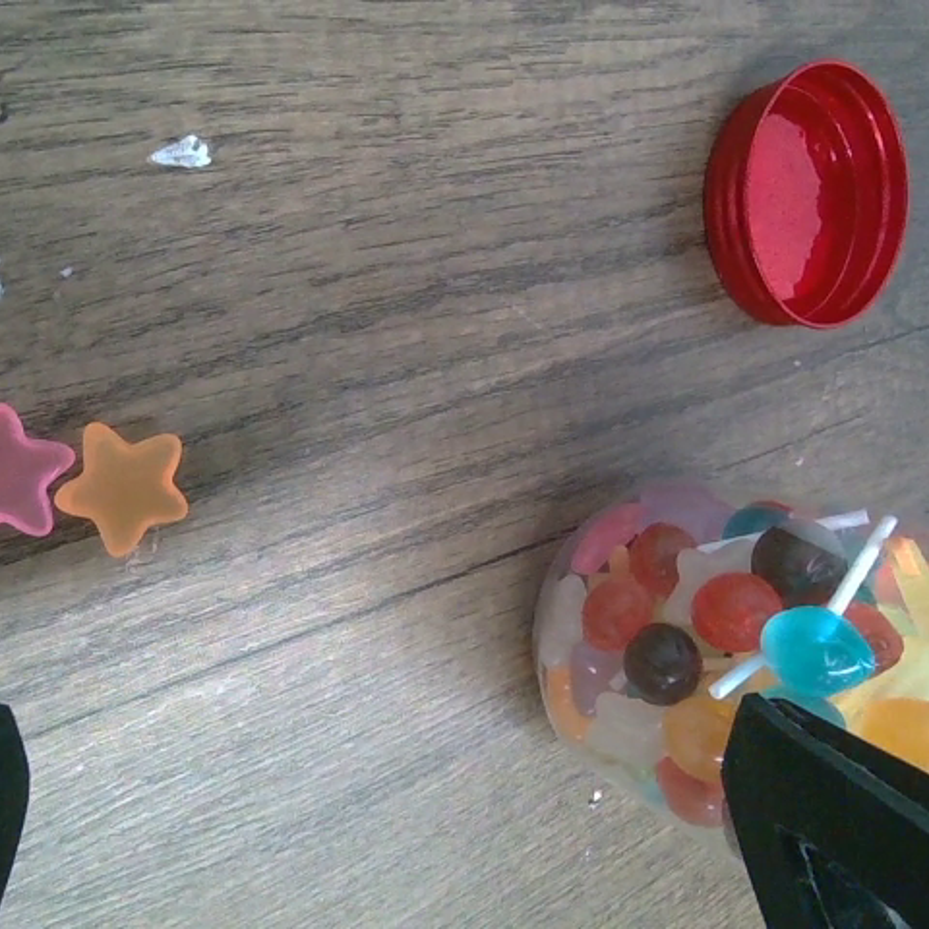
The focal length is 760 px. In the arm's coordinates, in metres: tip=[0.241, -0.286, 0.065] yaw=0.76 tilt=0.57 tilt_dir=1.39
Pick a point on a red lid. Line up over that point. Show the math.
Red lid: at (806, 190)
Spot straight below the gripper: (239, 623)
Gap right in the picture ~ 0.159 m
Gap up in the picture ~ 0.096 m
Picture right, in the arm's axes = (cos(yaw), sin(yaw)) = (cos(0.76), sin(0.76)) = (0.725, 0.689)
Picture up, in the arm's axes = (-sin(yaw), cos(yaw)) = (-0.689, 0.725)
Move = gap right * picture right + gap up * picture up = 0.159 * (0.725, 0.689) + 0.096 * (-0.689, 0.725) = (0.049, 0.179) m
New position = tip + move = (0.241, -0.286) + (0.049, 0.179) = (0.290, -0.107) m
Distance to move = sqrt(0.049**2 + 0.179**2) = 0.186 m
Lined up before moving (within 0.02 m)? 0.186 >= 0.02, so no
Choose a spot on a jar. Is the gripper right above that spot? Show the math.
Jar: at (722, 649)
Spot straight below the gripper: (239, 623)
Gap right in the picture ~ 0.073 m
Gap up in the picture ~ -0.003 m
Picture right, in the arm's axes = (cos(yaw), sin(yaw)) = (cos(0.76), sin(0.76)) = (0.725, 0.689)
Picture up, in the arm's axes = (-sin(yaw), cos(yaw)) = (-0.689, 0.725)
Move = gap right * picture right + gap up * picture up = 0.073 * (0.725, 0.689) + (-0.003) * (-0.689, 0.725) = (0.055, 0.048) m
New position = tip + move = (0.241, -0.286) + (0.055, 0.048) = (0.296, -0.238) m
Distance to move = sqrt(0.055**2 + 0.048**2) = 0.073 m
Lined up (within 0.02 m)? 0.073 >= 0.02, so no
